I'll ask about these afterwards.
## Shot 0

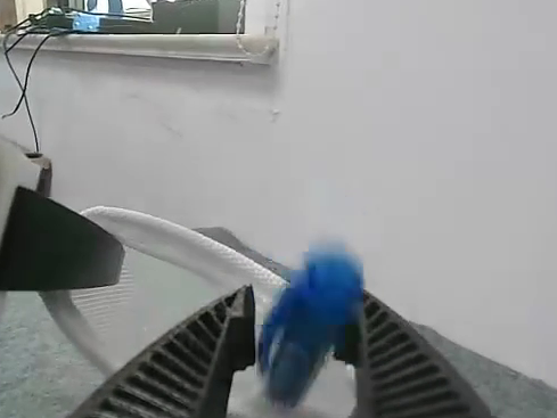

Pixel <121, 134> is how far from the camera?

89.9 cm

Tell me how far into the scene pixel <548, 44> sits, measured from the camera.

39.8 cm

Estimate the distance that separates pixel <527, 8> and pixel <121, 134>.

68.4 cm

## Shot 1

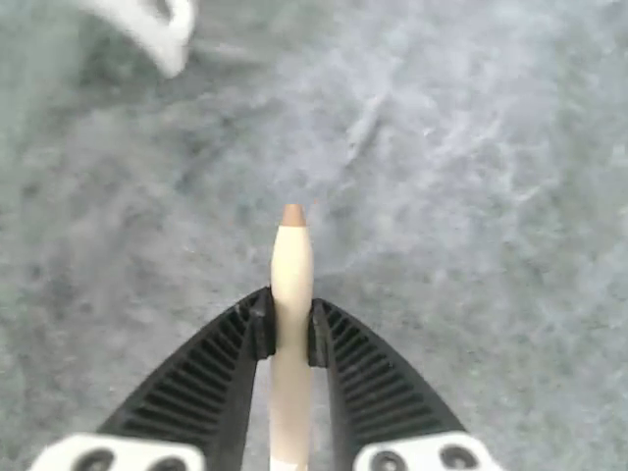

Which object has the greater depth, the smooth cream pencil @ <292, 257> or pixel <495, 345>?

Pixel <495, 345>

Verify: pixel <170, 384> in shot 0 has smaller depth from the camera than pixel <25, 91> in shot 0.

Yes

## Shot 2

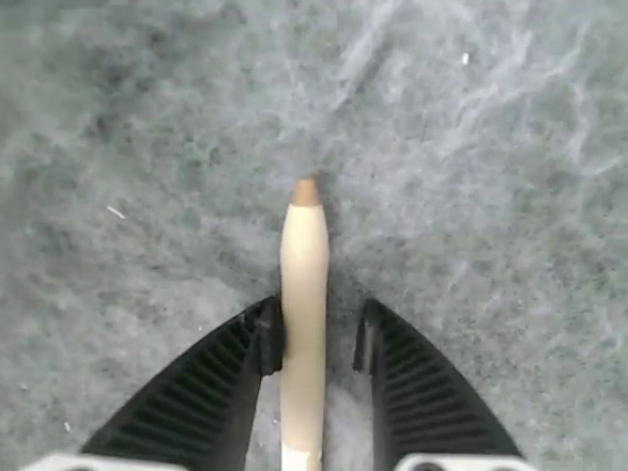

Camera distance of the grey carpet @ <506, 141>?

11.5 cm

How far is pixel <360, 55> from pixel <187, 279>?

7.0 cm

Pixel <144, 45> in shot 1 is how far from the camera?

14.4 cm

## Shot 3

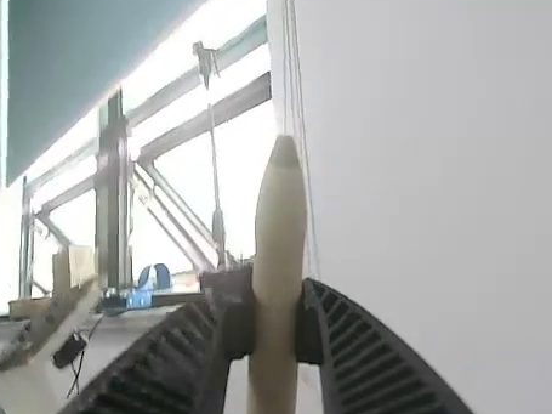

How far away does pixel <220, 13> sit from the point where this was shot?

114.0 cm

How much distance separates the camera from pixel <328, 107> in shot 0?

55.7 cm

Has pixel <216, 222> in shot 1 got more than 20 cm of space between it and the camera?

No

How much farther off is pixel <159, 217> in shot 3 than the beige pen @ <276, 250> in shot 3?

122.0 cm

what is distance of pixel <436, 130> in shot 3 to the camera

63.2 cm

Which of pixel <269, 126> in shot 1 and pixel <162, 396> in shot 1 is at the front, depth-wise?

Pixel <162, 396> in shot 1

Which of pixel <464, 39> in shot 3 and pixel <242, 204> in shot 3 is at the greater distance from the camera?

Pixel <242, 204> in shot 3

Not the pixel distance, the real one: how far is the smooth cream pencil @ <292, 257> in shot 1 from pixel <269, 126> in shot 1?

5.2 cm

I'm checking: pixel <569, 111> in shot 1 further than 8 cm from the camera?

Yes

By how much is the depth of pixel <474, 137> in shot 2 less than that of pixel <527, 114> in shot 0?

29.6 cm

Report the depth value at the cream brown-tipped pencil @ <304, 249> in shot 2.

11.7 cm

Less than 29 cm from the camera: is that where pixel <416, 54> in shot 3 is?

No

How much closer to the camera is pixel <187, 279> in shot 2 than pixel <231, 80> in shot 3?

98.5 cm

